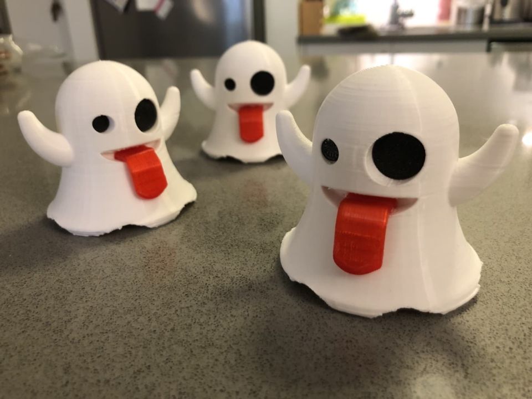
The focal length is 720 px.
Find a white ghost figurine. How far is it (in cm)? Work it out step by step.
Pixel: (387, 196)
Opposite edges: (380, 313), (392, 65)
Span in pixels = √((392 - 380)² + (313 - 65)²) = 248 px
Real span ≈ 6.1 cm
Depth = focal length · real span / span in pixels = 720 · 6.1 / 248 = 17.7 cm
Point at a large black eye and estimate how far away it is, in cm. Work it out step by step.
Pixel: (398, 155)
Opposite edges: (372, 150), (424, 160)
Span in pixels = √((424 - 372)² + (160 - 150)²) = 53 px
Real span ≈ 1.3 cm
Depth = focal length · real span / span in pixels = 720 · 1.3 / 53 = 17.7 cm
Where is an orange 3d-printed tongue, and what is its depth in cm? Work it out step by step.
Pixel: (361, 233)
Opposite edges: (352, 274), (369, 196)
Span in pixels = √((369 - 352)² + (274 - 196)²) = 80 px
Real span ≈ 1.9 cm
Depth = focal length · real span / span in pixels = 720 · 1.9 / 80 = 17.1 cm
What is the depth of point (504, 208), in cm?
23.6
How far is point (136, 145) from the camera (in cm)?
22.3
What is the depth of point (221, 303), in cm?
18.6
